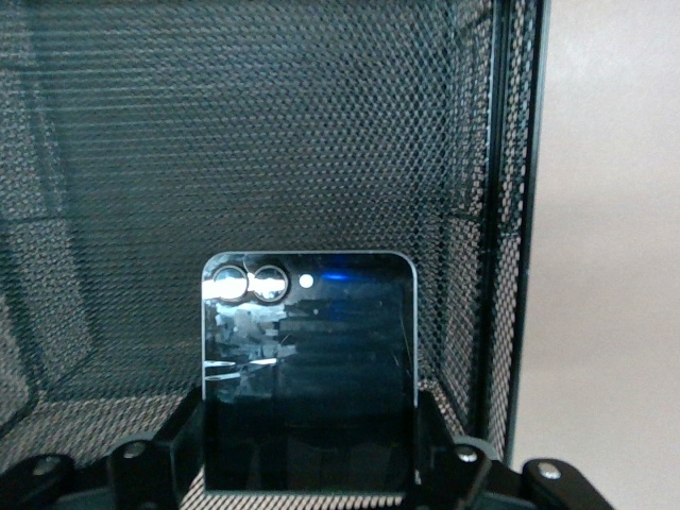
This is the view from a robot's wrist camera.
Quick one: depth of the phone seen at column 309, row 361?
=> 0.136 metres
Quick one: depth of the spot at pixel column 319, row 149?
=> 0.276 metres
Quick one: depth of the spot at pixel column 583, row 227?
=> 0.303 metres
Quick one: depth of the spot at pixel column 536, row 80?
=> 0.138 metres
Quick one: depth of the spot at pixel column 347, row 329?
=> 0.136 metres
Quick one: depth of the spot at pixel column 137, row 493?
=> 0.091 metres
